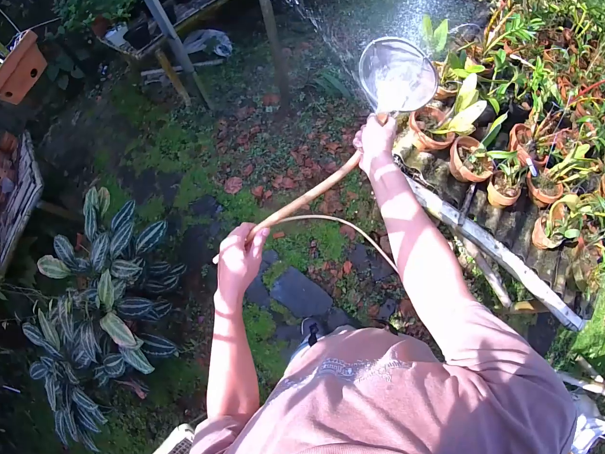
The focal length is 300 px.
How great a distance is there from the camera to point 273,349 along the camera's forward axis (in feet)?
4.544

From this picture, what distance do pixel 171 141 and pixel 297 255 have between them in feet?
3.767

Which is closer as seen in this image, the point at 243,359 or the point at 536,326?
the point at 243,359

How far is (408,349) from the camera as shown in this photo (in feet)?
1.341

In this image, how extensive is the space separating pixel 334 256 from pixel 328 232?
13.1cm

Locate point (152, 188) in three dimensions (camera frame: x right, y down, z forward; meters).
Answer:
(-0.966, -0.248, 1.732)

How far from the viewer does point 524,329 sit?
3.789ft

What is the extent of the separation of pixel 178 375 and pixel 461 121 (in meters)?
1.777

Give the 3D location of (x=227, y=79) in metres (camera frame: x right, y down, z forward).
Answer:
(-0.555, -1.093, 1.964)

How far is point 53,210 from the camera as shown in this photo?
145.7 cm

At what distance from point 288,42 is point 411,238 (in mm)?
2041

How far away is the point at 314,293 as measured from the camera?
146.9cm

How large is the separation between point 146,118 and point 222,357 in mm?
2050

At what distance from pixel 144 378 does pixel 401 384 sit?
1.769 m

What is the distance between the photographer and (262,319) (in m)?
1.440

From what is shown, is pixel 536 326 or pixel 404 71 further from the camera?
pixel 536 326

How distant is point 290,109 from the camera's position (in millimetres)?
1814

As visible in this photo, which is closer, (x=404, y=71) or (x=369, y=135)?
(x=369, y=135)

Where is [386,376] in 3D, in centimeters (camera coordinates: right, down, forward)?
(9.1, 15.9, 28.0)

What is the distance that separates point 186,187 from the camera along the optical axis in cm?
171.1

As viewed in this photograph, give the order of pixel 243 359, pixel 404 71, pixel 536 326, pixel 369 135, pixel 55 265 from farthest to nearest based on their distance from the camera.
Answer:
1. pixel 536 326
2. pixel 55 265
3. pixel 404 71
4. pixel 369 135
5. pixel 243 359

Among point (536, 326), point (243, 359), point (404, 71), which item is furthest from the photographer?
point (536, 326)

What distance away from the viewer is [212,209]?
5.521ft
